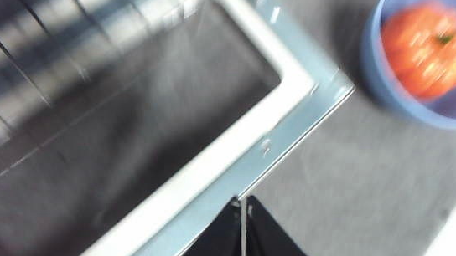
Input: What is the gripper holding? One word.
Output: Nothing
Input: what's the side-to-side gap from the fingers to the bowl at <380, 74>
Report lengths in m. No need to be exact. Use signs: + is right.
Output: +0.11
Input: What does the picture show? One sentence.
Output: A blurry view of a dark, white-rimmed bin or basin with a wire rack, beside a blue bowl holding a red-orange item on a grey surface.
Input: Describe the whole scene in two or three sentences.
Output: A dark recessed area with a white rim and a metallic edge fills the left side, with a wire rack at the top left. On the grey surface at the upper right is a blue bowl with a red-orange item that has a bit of green. Dark gripper tips are visible at the bottom of the frame, and the picture is blurry.
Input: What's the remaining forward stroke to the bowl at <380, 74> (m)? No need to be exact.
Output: 0.19
